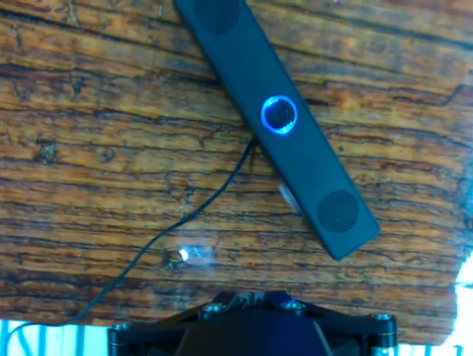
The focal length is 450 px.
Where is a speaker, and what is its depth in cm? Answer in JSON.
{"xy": [222, 23], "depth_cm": 43.0}
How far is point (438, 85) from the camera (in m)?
0.512
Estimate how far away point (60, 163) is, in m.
0.481
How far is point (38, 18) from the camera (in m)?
0.469
